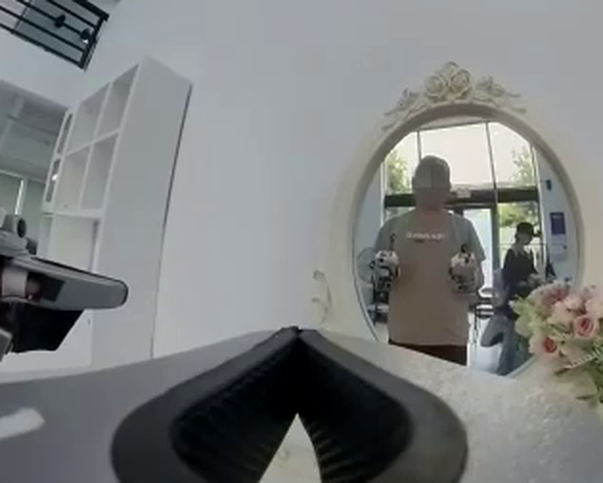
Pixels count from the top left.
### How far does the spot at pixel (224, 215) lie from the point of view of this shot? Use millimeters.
864 mm

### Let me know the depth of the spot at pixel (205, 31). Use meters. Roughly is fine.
1.08 m

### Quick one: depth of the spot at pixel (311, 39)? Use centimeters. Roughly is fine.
75 cm

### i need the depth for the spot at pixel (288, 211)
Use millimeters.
736 mm

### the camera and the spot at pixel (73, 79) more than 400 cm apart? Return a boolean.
False

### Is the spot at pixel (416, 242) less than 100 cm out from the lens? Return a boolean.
True

